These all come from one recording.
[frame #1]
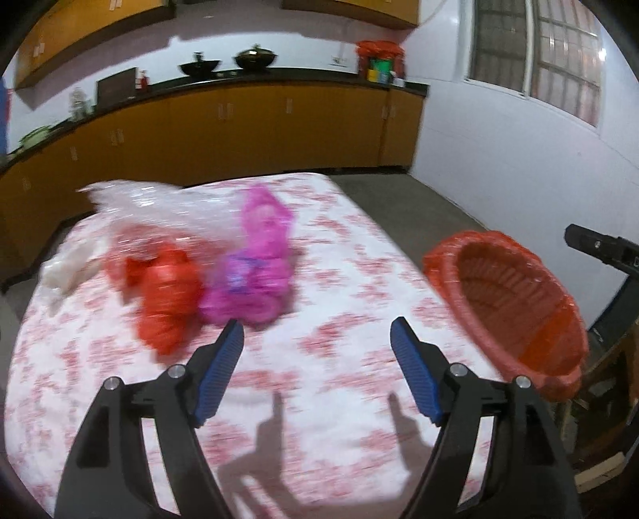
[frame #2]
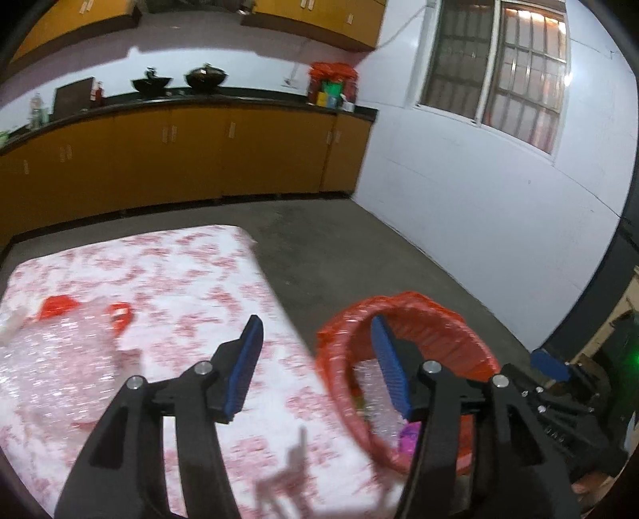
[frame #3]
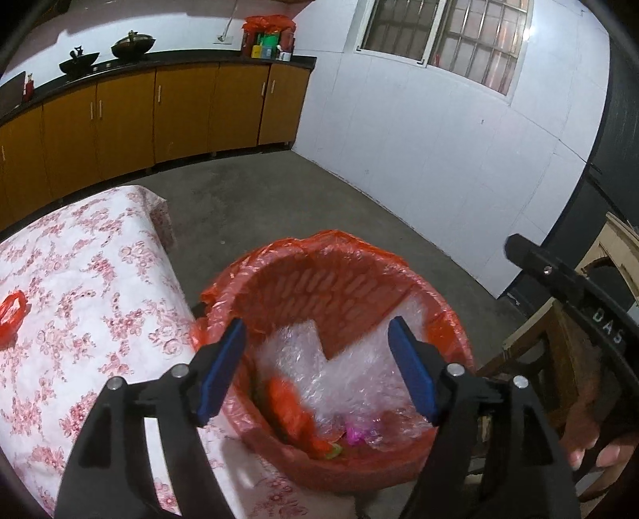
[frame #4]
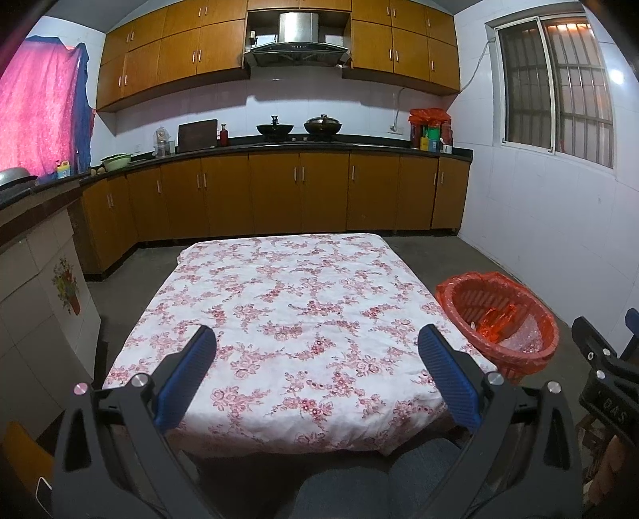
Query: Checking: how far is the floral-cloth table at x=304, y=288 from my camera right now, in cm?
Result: The depth is 42.2cm.
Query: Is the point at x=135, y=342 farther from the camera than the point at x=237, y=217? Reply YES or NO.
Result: NO
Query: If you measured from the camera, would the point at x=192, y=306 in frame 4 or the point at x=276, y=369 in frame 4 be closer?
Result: The point at x=276, y=369 in frame 4 is closer to the camera.
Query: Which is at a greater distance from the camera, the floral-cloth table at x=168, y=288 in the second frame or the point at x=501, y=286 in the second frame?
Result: The point at x=501, y=286 in the second frame, I'd say.
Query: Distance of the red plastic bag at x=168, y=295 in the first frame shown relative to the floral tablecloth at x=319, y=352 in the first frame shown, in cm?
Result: Estimated: 13.0cm.
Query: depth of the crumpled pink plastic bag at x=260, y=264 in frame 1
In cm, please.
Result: I'd say 20.7cm.
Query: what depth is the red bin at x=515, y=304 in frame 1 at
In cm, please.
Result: Around 34.9cm.
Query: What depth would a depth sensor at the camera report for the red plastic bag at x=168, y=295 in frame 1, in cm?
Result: Depth: 16.8cm.
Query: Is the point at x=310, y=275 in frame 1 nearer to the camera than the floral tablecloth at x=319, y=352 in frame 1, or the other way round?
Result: The floral tablecloth at x=319, y=352 in frame 1, by the look of it.
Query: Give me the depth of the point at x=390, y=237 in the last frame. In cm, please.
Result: About 206.8cm from the camera.
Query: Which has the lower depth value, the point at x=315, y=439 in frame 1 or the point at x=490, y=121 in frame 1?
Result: I'd say the point at x=315, y=439 in frame 1.
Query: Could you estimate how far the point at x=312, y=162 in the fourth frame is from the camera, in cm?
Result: I'd say 171.6cm.
